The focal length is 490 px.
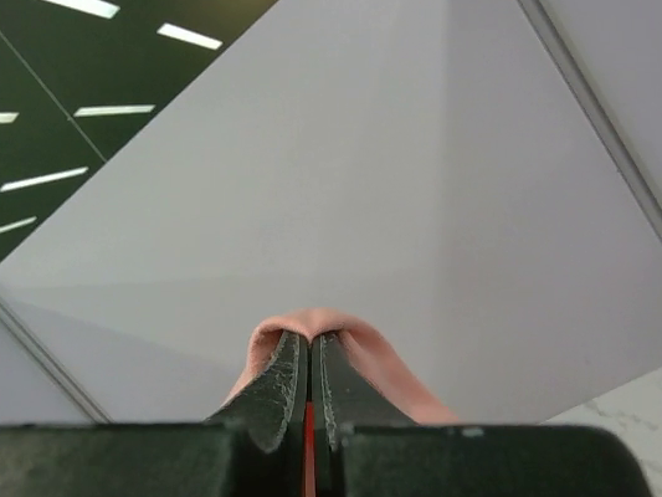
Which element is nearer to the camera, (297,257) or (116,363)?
(297,257)

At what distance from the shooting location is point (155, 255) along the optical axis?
3.148 feet

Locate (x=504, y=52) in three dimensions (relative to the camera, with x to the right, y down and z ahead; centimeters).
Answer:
(27.3, -30.7, 78.0)

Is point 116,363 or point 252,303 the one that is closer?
point 252,303

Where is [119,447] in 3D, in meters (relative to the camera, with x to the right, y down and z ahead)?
(-0.015, 0.014, 0.033)

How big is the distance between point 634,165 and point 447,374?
49.2 centimetres

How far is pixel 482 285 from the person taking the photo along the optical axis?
90.1 centimetres

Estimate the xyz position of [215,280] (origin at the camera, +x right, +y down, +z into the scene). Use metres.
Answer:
(-0.232, 0.064, 0.966)

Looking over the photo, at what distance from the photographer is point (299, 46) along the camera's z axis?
812 mm

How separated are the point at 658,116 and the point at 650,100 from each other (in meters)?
0.027

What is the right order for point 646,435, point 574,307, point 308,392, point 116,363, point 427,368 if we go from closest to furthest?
point 308,392 → point 646,435 → point 574,307 → point 427,368 → point 116,363

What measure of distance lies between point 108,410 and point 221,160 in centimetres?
66.7

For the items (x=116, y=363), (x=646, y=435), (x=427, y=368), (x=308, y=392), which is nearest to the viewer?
(x=308, y=392)

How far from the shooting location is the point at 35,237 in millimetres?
966

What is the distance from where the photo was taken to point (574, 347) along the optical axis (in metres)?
0.914

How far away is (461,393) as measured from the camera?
0.975 meters

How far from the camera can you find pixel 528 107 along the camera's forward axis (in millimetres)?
799

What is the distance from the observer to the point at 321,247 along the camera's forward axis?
919mm

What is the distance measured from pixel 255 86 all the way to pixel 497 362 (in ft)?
2.242

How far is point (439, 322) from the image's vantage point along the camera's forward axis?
0.936 metres

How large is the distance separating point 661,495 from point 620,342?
282mm

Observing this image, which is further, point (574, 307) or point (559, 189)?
point (574, 307)

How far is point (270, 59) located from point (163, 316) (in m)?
0.555
